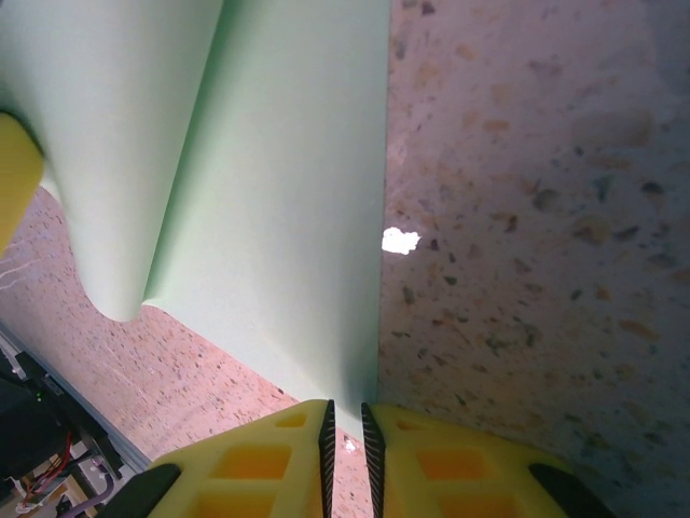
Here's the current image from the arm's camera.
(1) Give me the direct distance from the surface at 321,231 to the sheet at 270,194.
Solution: approx. 1.3 cm
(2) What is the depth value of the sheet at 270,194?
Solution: approx. 7.8 cm
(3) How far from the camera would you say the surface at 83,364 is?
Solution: approx. 28.5 cm
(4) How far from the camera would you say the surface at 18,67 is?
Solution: approx. 7.3 cm
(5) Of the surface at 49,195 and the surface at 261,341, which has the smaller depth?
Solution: the surface at 261,341
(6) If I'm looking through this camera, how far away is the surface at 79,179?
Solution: approx. 8.8 cm
